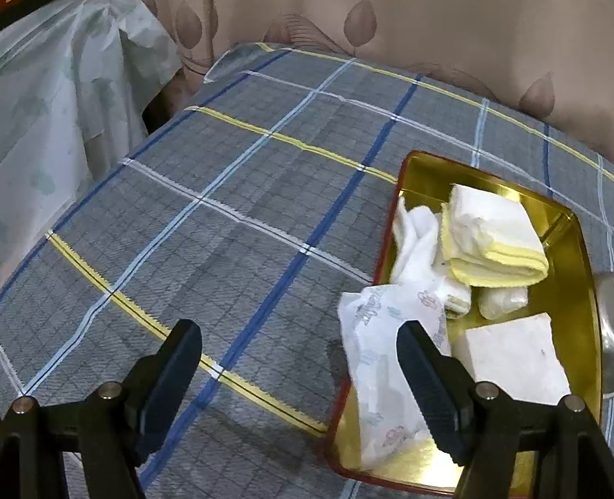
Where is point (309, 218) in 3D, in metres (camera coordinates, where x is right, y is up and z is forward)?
(0.002, 0.025, 0.262)

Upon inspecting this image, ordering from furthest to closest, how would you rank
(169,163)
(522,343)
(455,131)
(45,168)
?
(45,168)
(455,131)
(169,163)
(522,343)

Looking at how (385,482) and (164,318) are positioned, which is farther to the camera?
(164,318)

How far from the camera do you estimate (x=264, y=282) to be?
226 mm

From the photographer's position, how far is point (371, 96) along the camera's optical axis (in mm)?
376

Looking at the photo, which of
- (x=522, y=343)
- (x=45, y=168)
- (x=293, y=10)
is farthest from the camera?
(x=45, y=168)

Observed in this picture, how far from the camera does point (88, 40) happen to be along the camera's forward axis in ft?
1.49

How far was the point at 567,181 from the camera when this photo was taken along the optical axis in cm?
31.7

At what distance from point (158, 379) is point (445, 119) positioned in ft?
1.32

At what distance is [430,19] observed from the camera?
1.136ft

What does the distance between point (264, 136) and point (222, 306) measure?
0.620 feet

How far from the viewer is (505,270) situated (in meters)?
0.18

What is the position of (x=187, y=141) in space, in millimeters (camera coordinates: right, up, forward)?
(-124, 111, 311)

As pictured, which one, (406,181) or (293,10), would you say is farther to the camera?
(293,10)

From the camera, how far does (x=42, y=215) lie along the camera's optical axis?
0.52 m

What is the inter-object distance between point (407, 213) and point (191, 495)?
0.757 ft

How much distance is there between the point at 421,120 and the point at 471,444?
0.37 meters

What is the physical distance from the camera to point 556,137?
353 millimetres

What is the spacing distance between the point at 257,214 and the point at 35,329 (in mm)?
207

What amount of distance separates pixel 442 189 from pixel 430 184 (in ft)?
0.04

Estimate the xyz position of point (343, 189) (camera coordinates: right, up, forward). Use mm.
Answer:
(32, 52, 283)

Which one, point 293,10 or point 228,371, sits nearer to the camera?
point 228,371

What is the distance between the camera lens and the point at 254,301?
0.22 metres
